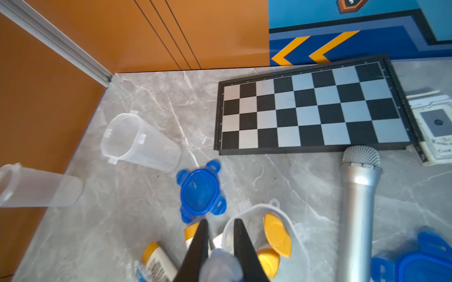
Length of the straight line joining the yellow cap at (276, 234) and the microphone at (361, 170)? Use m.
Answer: 0.163
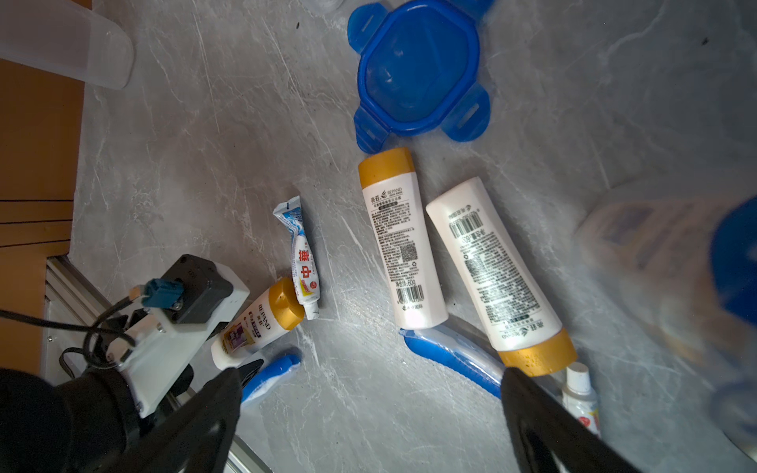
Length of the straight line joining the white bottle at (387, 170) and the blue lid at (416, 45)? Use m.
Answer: 0.083
